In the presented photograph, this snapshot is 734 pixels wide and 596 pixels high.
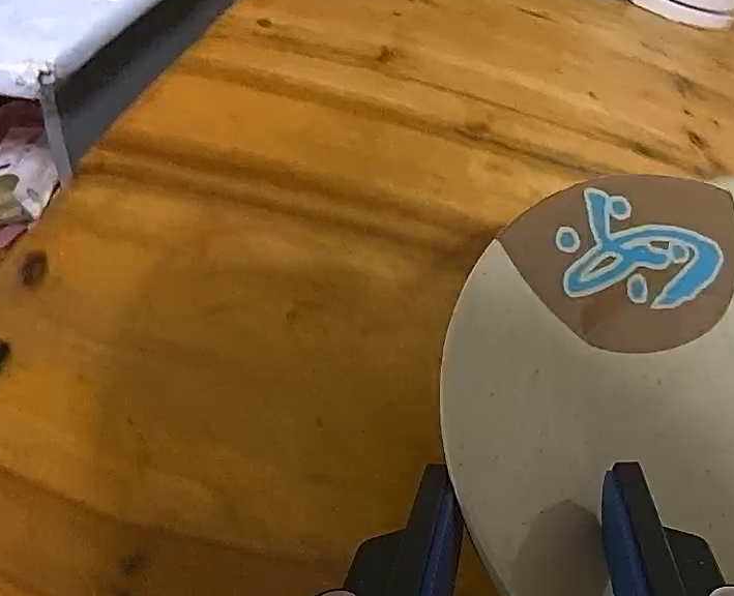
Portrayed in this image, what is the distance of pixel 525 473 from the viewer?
119 mm

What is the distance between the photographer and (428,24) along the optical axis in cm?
34.6

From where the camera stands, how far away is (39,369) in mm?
193

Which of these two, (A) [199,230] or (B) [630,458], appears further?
(A) [199,230]

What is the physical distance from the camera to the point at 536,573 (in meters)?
0.106

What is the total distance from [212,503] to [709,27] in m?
0.478

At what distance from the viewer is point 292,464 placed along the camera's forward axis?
0.183 meters

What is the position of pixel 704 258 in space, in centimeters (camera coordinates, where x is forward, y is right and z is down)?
(15.9, 9.3, -1.2)

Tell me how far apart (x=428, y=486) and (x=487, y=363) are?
0.031 meters

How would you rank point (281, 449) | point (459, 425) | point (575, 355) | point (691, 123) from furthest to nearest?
1. point (691, 123)
2. point (281, 449)
3. point (575, 355)
4. point (459, 425)

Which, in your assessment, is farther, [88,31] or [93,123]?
[93,123]

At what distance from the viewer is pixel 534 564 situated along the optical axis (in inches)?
4.21

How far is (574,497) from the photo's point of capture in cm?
11.9

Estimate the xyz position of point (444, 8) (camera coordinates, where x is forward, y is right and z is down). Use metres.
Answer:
(0.361, 0.040, -0.178)

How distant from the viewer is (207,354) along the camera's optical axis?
20.3 cm

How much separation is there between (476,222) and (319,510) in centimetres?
13.1

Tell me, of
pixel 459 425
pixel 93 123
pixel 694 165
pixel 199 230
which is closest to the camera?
pixel 459 425

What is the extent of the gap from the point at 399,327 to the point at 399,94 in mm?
136

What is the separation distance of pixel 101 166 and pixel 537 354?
0.665 ft

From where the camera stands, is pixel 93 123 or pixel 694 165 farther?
pixel 93 123

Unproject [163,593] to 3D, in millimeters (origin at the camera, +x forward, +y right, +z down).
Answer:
(156, -60, 78)

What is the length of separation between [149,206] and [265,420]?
10.3 cm

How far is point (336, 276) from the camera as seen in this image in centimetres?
22.6
